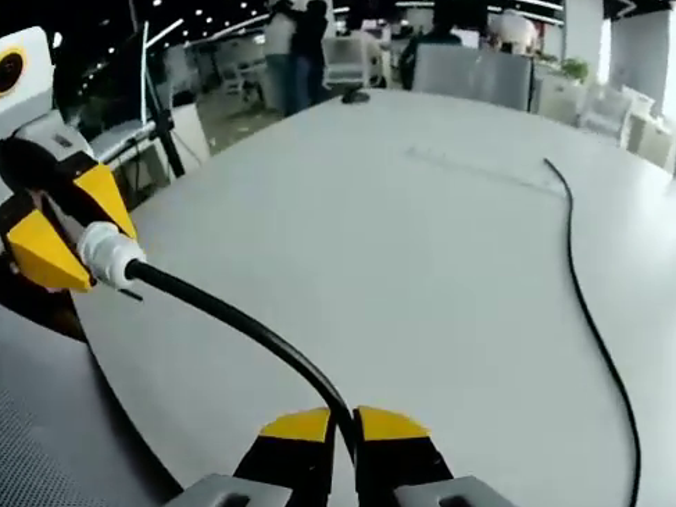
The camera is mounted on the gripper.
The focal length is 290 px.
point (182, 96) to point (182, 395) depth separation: 375.4 centimeters.
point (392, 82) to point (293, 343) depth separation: 291.2 centimeters.
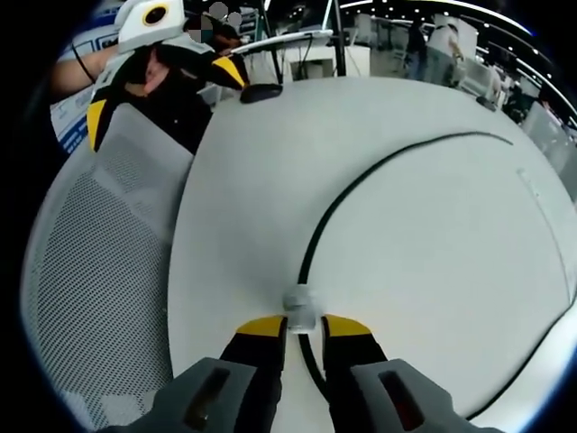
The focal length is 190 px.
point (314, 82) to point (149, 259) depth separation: 22.6 centimeters.
